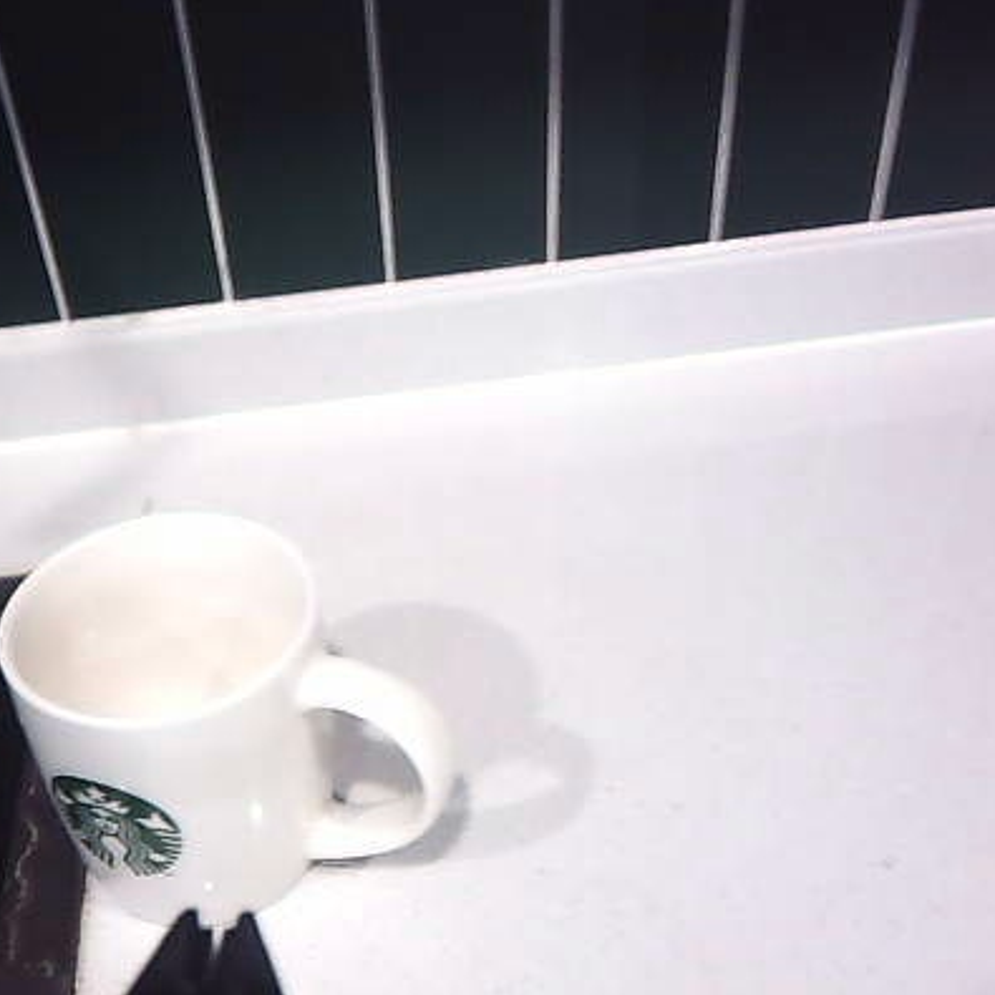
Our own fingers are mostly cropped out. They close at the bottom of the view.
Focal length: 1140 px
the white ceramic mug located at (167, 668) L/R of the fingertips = left
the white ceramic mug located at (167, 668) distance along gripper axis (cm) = 21
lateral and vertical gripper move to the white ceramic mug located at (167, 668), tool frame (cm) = left 5, down 14
